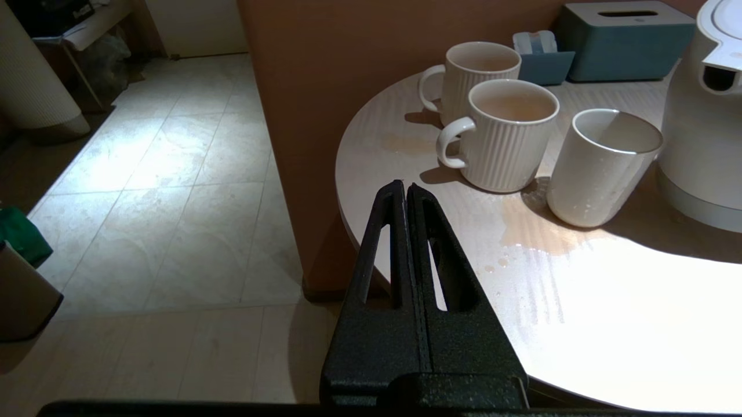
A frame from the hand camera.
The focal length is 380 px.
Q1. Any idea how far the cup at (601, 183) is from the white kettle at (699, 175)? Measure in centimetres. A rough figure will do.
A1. approximately 7 cm

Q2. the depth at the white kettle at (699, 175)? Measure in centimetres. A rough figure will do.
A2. approximately 32 cm

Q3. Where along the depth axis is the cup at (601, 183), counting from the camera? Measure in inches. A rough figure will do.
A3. approximately 14 in

